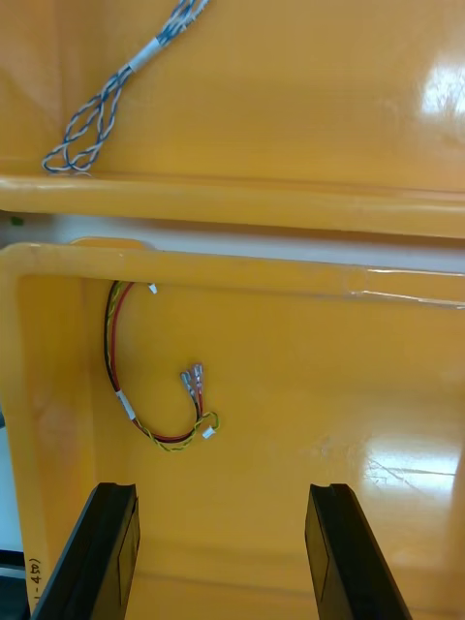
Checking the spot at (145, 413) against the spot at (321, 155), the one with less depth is the spot at (321, 155).
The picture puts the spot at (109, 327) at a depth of 25 centimetres.
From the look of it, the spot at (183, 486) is 29 centimetres from the camera.
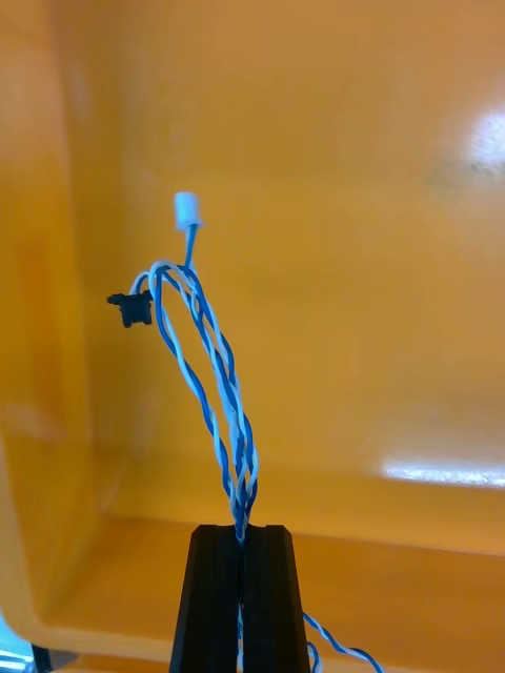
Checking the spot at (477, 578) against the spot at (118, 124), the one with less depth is the spot at (118, 124).
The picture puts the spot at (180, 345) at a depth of 20 centimetres.
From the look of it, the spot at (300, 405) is 21 centimetres from the camera.
